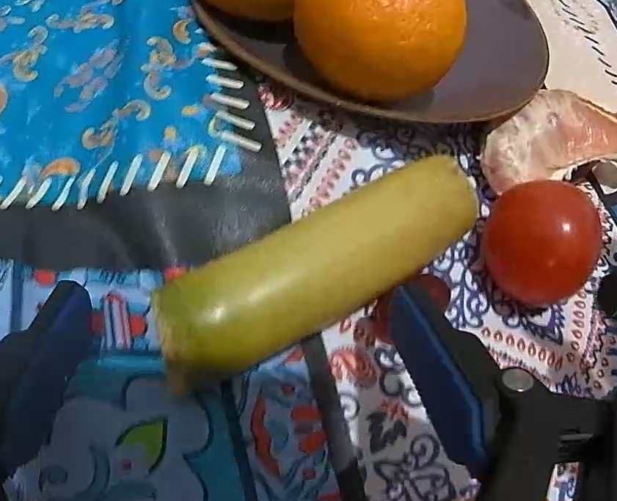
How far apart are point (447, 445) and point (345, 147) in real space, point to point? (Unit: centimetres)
12.1 cm

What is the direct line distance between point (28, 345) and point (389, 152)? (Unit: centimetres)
14.7 cm

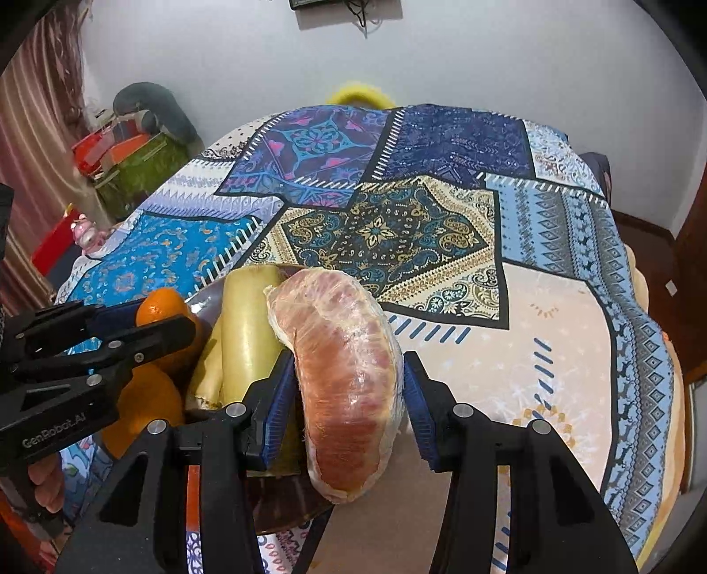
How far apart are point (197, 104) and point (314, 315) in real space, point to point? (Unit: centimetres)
152.2 cm

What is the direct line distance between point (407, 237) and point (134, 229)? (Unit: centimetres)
40.3 cm

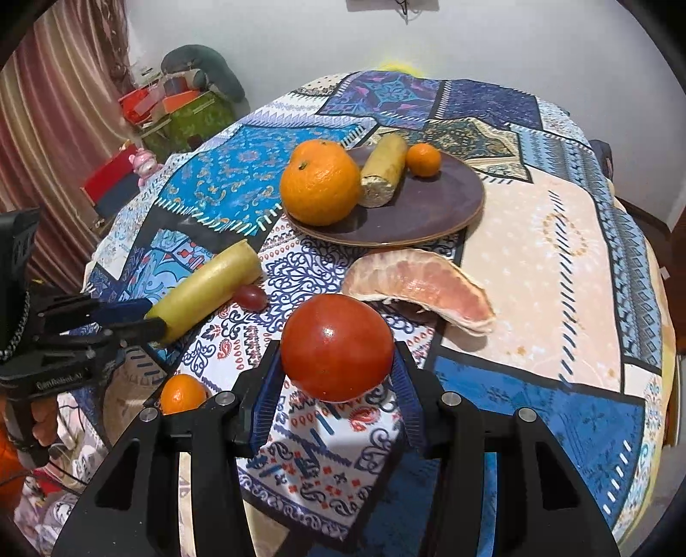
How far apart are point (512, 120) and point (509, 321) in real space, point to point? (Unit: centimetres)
40.6 cm

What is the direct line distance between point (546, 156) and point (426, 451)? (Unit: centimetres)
44.6 cm

